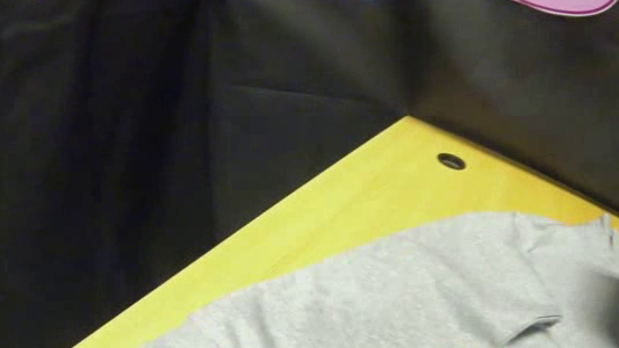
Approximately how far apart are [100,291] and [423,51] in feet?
2.51

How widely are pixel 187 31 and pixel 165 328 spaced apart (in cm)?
52.4

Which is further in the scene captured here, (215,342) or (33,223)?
(33,223)

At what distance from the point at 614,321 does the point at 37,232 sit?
75.0 cm

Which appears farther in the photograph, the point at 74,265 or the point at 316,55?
the point at 316,55

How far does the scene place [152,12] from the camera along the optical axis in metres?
0.48

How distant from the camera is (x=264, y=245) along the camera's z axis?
375mm

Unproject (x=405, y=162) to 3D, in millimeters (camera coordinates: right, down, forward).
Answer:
(155, -22, 584)

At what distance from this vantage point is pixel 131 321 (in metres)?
0.26

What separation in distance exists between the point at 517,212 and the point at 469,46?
356 millimetres

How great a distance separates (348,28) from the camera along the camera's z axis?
66.4 centimetres

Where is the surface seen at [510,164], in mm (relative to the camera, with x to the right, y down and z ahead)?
(384, -29, 641)

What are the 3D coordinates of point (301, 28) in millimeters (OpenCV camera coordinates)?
(-20, -316, 661)

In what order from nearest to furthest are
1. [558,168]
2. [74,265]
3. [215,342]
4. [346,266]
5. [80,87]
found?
1. [215,342]
2. [346,266]
3. [80,87]
4. [74,265]
5. [558,168]

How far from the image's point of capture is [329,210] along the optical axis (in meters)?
0.45

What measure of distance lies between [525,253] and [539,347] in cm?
16.3

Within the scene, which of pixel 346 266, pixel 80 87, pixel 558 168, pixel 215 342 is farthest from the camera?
pixel 558 168

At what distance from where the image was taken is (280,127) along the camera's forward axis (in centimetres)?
76.3

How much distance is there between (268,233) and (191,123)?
1.225 feet

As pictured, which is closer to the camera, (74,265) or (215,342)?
(215,342)

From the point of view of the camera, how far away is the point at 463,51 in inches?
24.07

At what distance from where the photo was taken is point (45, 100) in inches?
14.38

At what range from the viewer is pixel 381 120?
30.21 inches
